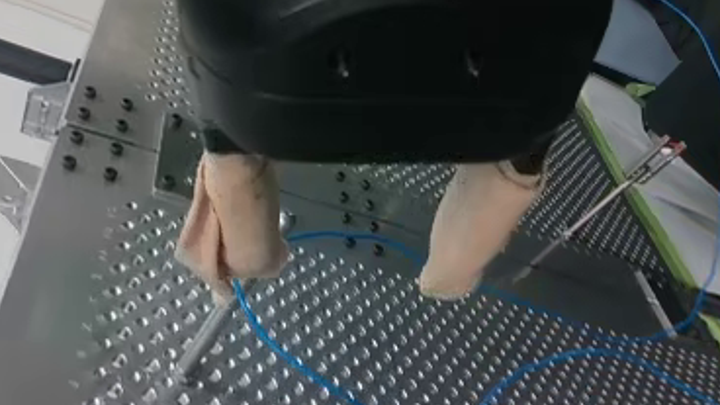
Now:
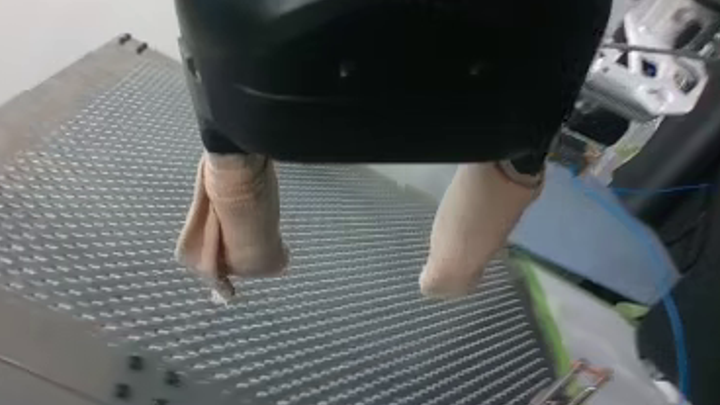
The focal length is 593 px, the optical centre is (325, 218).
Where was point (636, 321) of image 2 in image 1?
[641, 99]
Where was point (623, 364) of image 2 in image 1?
[638, 137]
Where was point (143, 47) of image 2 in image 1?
out of view
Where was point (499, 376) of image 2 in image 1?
[562, 158]
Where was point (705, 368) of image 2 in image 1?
[703, 134]
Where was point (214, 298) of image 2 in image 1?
hidden
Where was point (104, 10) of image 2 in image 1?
out of view
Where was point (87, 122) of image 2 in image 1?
out of view
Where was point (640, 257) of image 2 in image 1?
[642, 39]
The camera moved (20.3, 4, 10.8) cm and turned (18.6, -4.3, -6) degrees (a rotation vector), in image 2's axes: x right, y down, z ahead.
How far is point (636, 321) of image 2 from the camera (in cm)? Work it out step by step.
In image 1: (641, 99)
Lens distortion: small
Without the rotation = (641, 99) rotated by (-18.6, 4.3, 6) degrees = (701, 330)
Shift in x = 701 - 636 = 65 px
Pixels from centre = 701 - 325 = 376 px
Depth = (focal length · move right - pixels from centre · move ahead) / shift = (593 · 20.3 - 376 · 10.8) / 65 = (12037.9 - 4060.8) / 65 = 7977.1 / 65 = 122.7 cm
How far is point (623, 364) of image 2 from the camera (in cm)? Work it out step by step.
In image 1: (638, 137)
Lens distortion: small
Without the rotation = (638, 137) rotated by (-18.6, 4.3, 6) degrees = (701, 370)
Shift in x = 701 - 623 = 78 px
Pixels from centre = 701 - 325 = 376 px
Depth = (focal length · move right - pixels from centre · move ahead) / shift = (593 · 20.3 - 376 · 10.8) / 78 = (12037.9 - 4060.8) / 78 = 7977.1 / 78 = 102.3 cm
